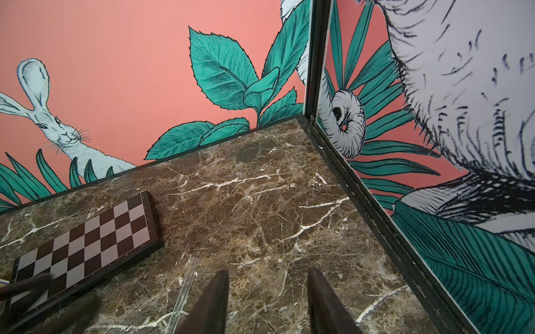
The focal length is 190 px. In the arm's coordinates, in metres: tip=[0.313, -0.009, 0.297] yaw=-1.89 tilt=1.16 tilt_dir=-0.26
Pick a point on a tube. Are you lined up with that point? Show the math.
Tube: at (185, 285)
Going straight down, the gripper lands at: (285, 321)
Error right in the image ≈ -0.190 m
Error up in the image ≈ 0.050 m
Image right, in the arm's axes = (cos(yaw), sin(yaw)) = (cos(-1.89), sin(-1.89)) = (-0.314, -0.949)
Image up, in the arm's axes = (-sin(yaw), cos(yaw)) = (0.949, -0.314)
Move = error right · image right + error up · image up = -0.190 · (-0.314, -0.949) + 0.050 · (0.949, -0.314) = (0.107, 0.165) m
Target = tip + move = (0.313, -0.009) + (0.107, 0.165) = (0.420, 0.156) m
Distance to move = √(0.107² + 0.165²) = 0.197 m
Lined up (within 0.02 m)? 0.197 ≥ 0.02, so no
